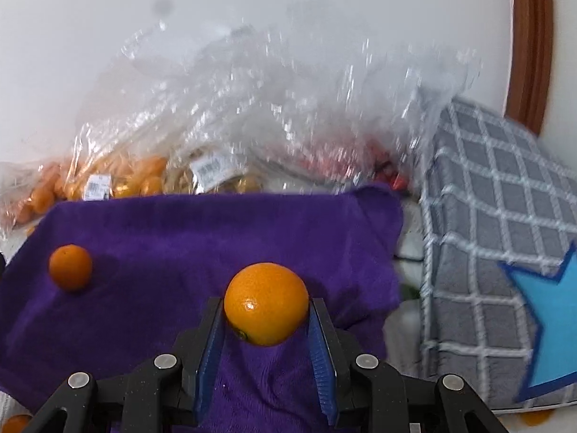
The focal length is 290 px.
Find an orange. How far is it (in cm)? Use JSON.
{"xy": [266, 299], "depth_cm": 10.6}
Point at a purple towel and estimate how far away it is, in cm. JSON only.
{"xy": [164, 254], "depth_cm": 25.1}
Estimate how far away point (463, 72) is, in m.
0.221
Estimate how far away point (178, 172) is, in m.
0.303
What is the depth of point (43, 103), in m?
0.344
